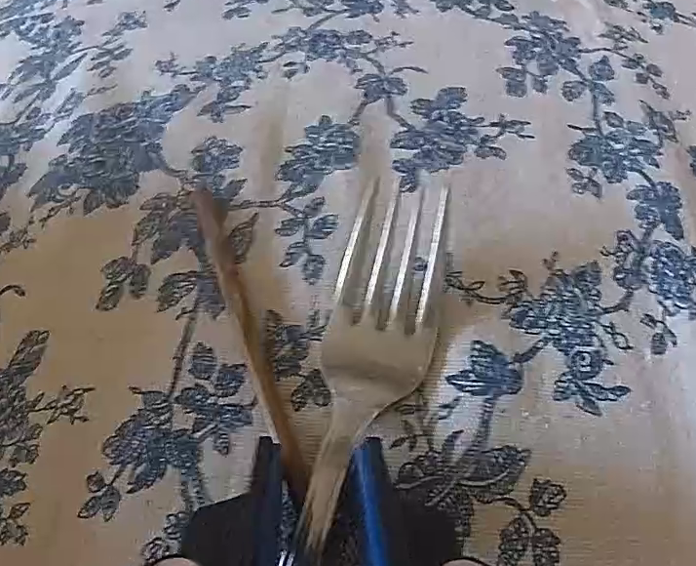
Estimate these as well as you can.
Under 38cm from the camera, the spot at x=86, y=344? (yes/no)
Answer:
Yes
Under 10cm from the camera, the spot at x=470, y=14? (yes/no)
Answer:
No
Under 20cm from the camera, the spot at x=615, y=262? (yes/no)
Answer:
Yes
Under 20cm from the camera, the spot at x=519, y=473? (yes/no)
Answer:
Yes
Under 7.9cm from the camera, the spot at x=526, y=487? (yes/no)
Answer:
No
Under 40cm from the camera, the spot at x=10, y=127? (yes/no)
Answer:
Yes
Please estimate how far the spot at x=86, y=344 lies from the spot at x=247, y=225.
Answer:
Estimated: 5.8cm.
